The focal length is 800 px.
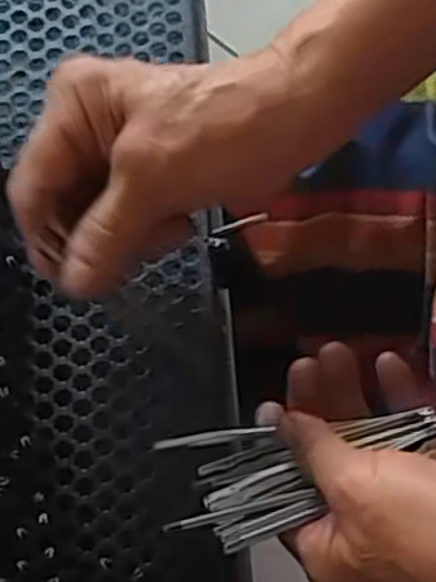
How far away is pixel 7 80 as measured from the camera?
0.412 metres

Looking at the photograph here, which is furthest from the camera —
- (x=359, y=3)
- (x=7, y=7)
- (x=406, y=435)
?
(x=7, y=7)

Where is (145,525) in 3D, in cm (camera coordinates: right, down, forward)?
(-3.2, 10.4, 34.1)

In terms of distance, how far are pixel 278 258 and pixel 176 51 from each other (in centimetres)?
15.0

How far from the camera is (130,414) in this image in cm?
35.8

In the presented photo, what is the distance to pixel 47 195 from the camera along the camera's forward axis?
297mm

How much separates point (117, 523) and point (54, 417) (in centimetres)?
5.6

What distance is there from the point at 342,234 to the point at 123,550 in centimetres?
25.1

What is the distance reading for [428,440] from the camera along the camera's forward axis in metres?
0.328

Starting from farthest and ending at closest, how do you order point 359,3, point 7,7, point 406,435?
point 7,7 > point 406,435 > point 359,3

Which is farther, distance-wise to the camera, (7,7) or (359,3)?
(7,7)

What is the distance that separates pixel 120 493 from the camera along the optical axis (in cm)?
34.6

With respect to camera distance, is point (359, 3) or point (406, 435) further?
point (406, 435)

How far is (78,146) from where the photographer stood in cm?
29.5

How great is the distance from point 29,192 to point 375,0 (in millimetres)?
143

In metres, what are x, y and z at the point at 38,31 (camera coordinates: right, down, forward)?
(-0.093, -0.132, 0.422)

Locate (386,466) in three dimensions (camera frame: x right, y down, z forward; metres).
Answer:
(0.062, 0.065, 0.290)

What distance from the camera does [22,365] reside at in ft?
1.203

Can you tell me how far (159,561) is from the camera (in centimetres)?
33.6

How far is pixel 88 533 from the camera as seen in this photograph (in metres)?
0.340

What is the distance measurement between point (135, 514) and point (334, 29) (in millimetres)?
212

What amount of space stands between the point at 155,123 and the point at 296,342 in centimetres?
29.0
